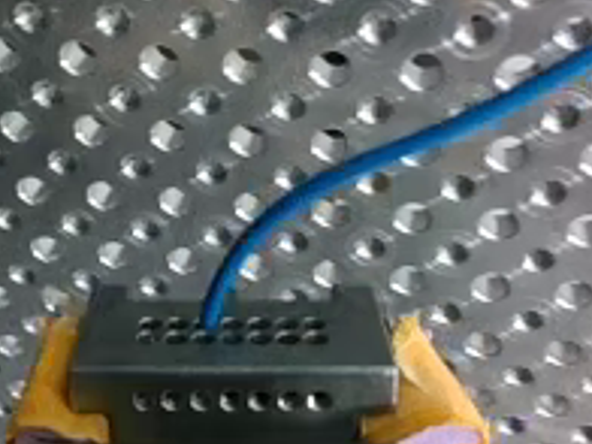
distance from the spot at x=493, y=140 to the spot at x=231, y=363 (inches) = 4.7
farthest of the spot at x=231, y=363 and the spot at x=185, y=225 = spot at x=185, y=225
the spot at x=122, y=176 range from camera (inches) = 9.2
point-to-point distance the spot at x=122, y=176–the spot at x=185, y=225 (inches) = 0.8
estimated 3D distance, the spot at x=243, y=273 to the spot at x=161, y=137 (inches) = 1.8
the spot at x=243, y=273 or the spot at x=385, y=101 nearer camera = spot at x=385, y=101
